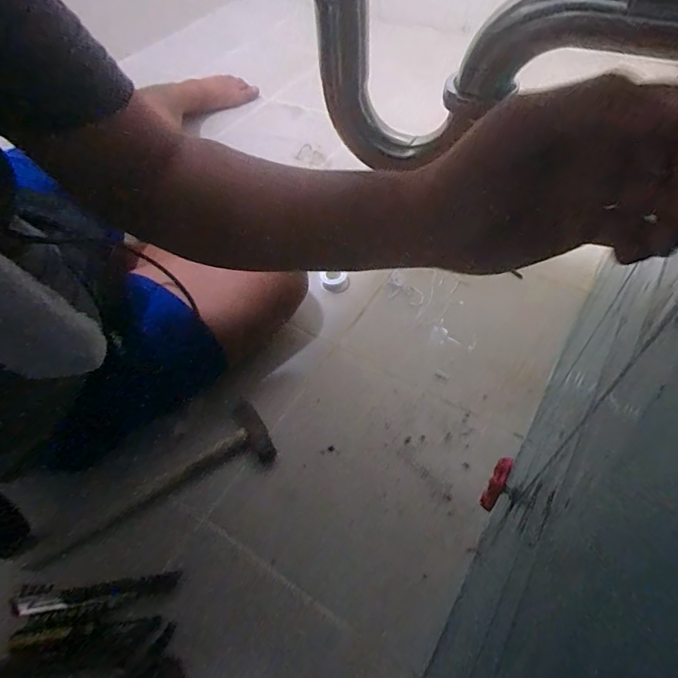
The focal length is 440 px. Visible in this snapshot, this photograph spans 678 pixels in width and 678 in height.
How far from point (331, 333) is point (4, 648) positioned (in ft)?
1.773

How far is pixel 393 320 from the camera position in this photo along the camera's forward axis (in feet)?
2.407

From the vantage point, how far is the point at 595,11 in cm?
20.1

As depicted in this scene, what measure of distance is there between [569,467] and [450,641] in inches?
9.95

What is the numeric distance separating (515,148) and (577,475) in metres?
0.469

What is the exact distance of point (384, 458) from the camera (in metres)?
0.591

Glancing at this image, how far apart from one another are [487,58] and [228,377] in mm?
524

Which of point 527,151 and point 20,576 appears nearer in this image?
point 527,151

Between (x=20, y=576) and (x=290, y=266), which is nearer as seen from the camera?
(x=290, y=266)

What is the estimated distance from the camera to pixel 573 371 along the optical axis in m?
0.586

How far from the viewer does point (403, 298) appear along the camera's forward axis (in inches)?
30.00

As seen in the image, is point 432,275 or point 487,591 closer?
point 487,591

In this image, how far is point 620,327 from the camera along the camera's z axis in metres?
0.556

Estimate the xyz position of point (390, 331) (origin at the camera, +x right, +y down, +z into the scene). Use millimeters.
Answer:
(84, -12, 718)

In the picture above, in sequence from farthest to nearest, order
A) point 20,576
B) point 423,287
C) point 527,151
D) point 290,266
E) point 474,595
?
point 423,287
point 20,576
point 474,595
point 290,266
point 527,151

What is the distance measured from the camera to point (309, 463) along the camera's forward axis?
0.589 m

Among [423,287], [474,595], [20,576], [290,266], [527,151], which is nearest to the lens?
[527,151]

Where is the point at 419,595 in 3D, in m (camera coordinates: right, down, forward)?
(0.088, 0.282, 0.482)

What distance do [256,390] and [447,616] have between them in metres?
0.369

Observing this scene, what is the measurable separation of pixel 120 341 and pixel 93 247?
11.2cm

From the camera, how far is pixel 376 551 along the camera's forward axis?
0.527 m

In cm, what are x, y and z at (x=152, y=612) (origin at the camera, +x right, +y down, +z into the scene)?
(-20.2, 29.7, 47.5)

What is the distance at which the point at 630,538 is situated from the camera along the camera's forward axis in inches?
19.28
